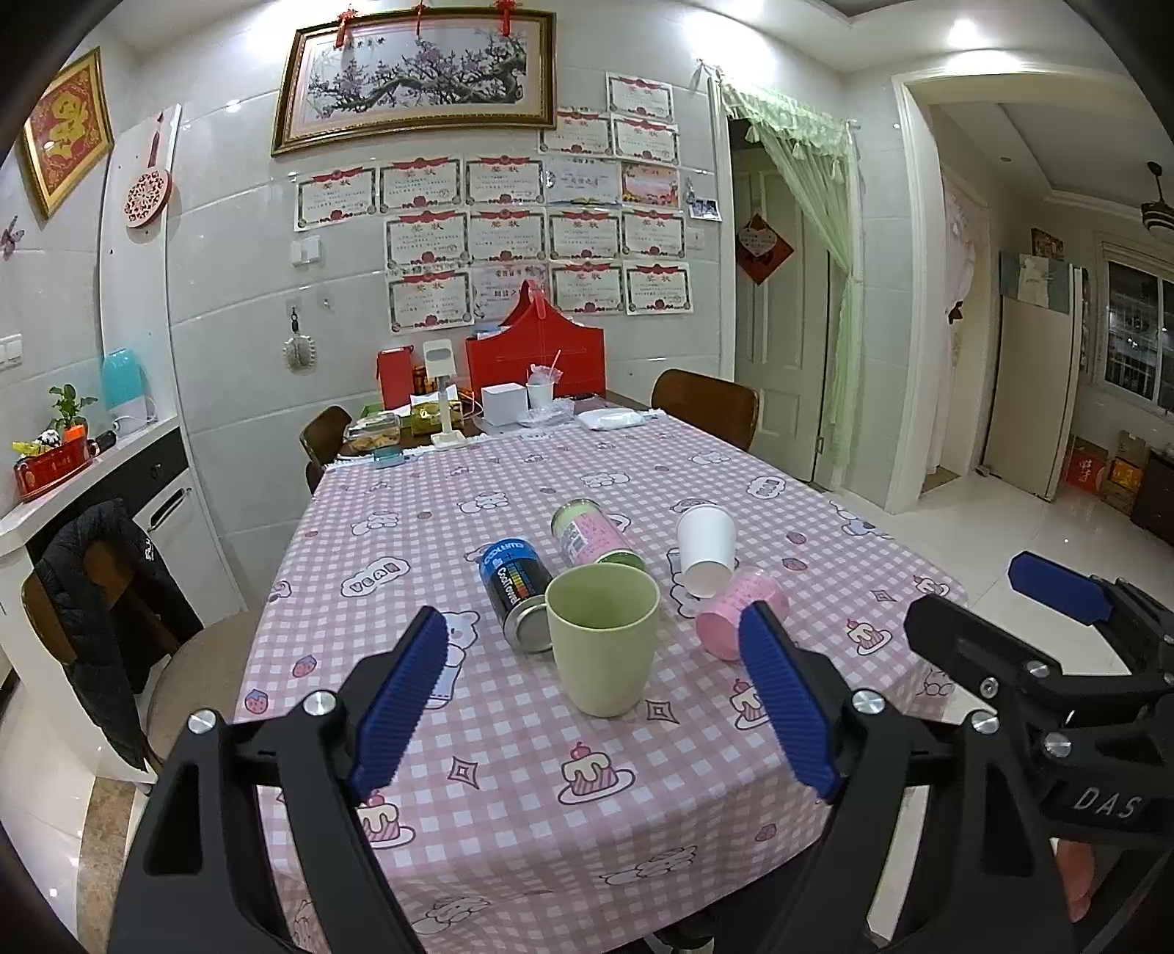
right or left: where does the blue-black can at (515, 577) have to go to get to the pink cup at (719, 617)?
right

With respect to the pink cup at (719, 617), what is the relative position of the pink-labelled can at (588, 538) along the camera's left/right, up/down and forward/back axes? (Unit: metres)
left 0.109 meters, up 0.057 meters and forward 0.102 meters

In terms of the image's left and right, which way does the white cup at (706, 531) go to reach the blue-black can at (515, 577)?
left

Would the robot find the pale green cup at (601, 607) narrow enough for its fingers, which open to 0.11 meters?
yes

